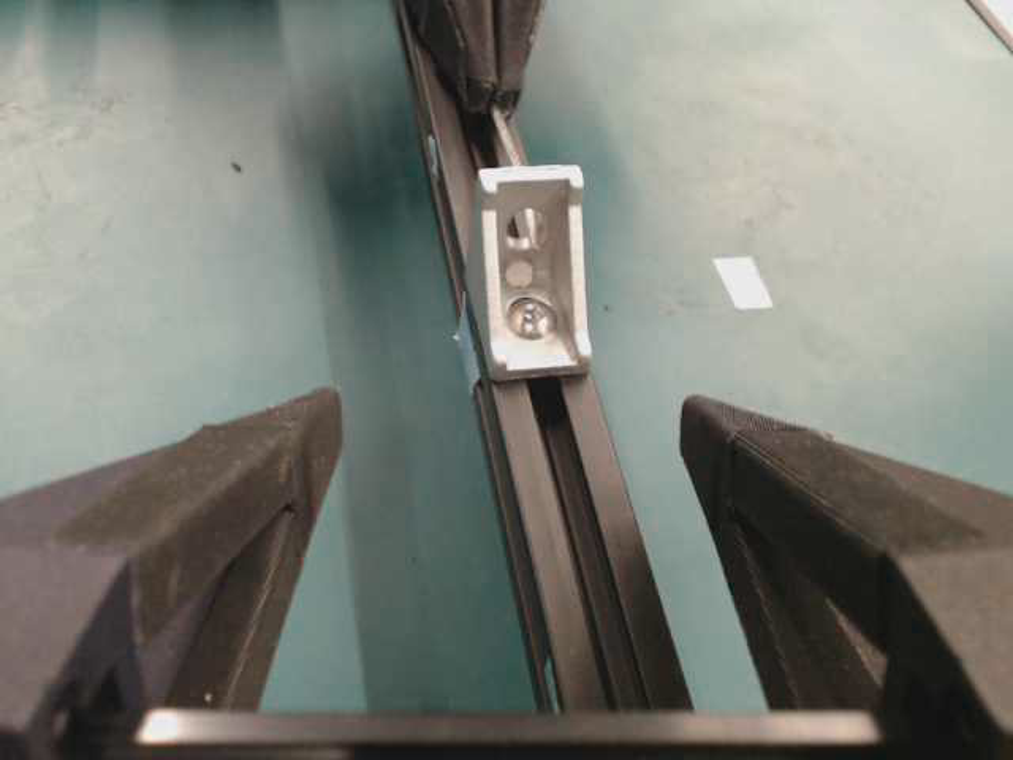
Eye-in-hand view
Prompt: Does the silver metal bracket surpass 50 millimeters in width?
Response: no

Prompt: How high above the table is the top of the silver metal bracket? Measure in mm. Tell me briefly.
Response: Its top is 65 millimeters up.

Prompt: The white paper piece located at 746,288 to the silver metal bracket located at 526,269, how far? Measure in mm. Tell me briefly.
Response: Looks like 88 millimeters.

